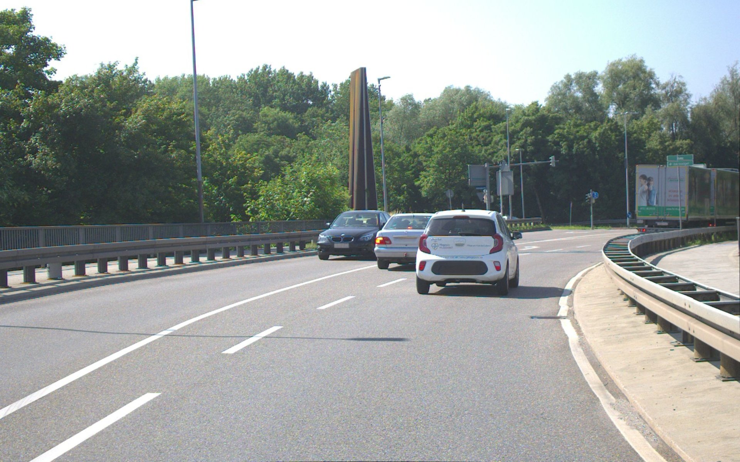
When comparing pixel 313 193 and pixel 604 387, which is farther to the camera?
pixel 313 193

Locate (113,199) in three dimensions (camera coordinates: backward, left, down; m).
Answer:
(-46.42, 8.92, -0.93)

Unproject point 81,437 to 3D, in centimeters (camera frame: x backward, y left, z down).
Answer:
(-902, 196, 143)

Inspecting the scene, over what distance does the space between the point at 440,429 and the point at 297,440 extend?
1068mm

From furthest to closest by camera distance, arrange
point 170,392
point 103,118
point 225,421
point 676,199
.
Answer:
point 676,199 → point 103,118 → point 170,392 → point 225,421

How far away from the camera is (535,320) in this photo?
18.2 meters

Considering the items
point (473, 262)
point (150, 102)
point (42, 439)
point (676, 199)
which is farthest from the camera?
point (676, 199)

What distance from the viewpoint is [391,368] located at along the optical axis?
499 inches

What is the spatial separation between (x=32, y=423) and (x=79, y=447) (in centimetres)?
114

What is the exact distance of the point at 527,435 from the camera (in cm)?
921

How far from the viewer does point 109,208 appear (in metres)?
47.4

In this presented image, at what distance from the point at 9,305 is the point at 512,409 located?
12.1 m

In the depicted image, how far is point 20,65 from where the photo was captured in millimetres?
44398

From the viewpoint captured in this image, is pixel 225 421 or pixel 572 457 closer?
pixel 572 457

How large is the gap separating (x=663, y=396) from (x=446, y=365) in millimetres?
3052

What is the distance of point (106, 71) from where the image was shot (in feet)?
153

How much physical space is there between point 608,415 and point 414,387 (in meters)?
2.17

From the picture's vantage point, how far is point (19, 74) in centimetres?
4433

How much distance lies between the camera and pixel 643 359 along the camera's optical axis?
41.9ft

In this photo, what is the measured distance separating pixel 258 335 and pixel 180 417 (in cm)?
619

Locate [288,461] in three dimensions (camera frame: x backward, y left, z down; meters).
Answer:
(-8.14, 0.48, 1.44)

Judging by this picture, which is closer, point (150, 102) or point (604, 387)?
point (604, 387)

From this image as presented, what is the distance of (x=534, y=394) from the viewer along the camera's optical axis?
1101 centimetres
